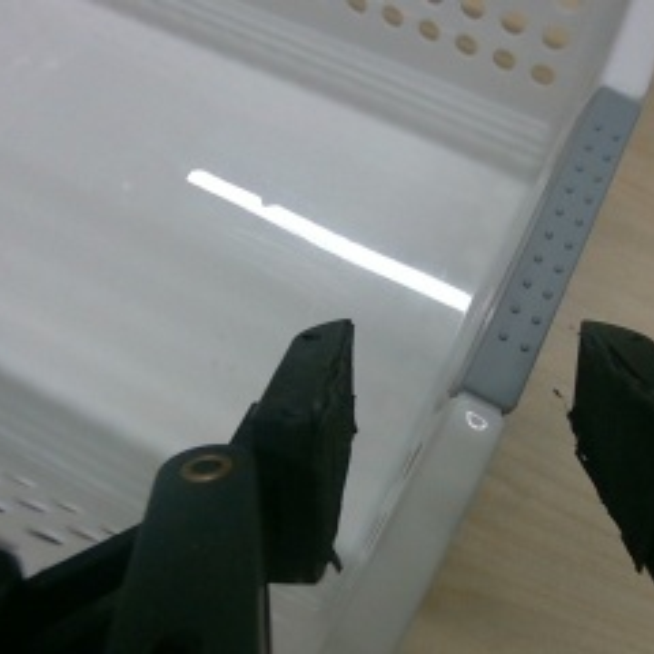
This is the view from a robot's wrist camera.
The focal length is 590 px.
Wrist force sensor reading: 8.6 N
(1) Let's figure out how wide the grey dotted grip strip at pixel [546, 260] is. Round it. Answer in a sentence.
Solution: Width-wise, the grey dotted grip strip at pixel [546, 260] comes in at 1 centimeter.
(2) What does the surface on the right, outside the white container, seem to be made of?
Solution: It seems to be made of light-coloured wood.
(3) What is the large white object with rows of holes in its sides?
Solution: A plastic basket
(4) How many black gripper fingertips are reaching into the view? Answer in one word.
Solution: Two
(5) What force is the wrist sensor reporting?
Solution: 8.6 N
